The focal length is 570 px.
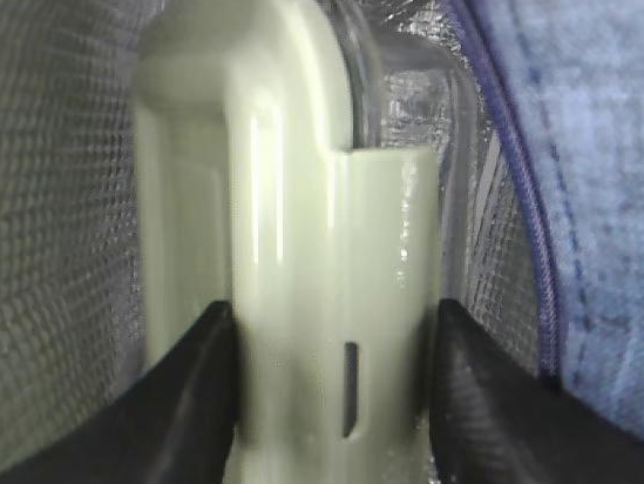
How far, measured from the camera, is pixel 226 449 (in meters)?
0.104

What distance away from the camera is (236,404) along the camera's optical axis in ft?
0.355

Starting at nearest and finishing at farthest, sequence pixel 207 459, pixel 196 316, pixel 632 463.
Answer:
pixel 632 463 < pixel 207 459 < pixel 196 316

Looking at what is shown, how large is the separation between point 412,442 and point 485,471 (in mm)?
32

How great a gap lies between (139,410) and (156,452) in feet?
0.039

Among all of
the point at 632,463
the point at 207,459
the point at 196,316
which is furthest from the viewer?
the point at 196,316

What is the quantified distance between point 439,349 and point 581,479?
4.1cm

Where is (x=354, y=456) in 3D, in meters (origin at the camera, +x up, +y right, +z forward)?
(-0.038, 0.006, 0.104)

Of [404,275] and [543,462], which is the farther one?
[404,275]

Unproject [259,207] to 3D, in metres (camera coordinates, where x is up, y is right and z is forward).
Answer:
(0.006, -0.011, 0.098)

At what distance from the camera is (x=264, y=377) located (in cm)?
10.3

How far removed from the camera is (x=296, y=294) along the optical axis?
0.322 ft

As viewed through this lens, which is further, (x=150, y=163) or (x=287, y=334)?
(x=150, y=163)

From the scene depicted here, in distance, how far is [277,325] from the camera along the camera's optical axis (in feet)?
0.328

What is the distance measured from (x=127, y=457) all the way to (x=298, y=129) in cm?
5.3

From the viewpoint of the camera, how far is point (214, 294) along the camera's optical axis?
0.418 ft

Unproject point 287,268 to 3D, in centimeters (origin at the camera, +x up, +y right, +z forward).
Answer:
(-0.4, -0.6, 9.8)

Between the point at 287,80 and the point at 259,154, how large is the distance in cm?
1.3

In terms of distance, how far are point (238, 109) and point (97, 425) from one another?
5.3 cm

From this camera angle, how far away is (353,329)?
0.320ft

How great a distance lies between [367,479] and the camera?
10.6 cm

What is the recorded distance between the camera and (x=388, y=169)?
3.66 inches

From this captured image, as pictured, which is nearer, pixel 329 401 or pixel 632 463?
pixel 632 463
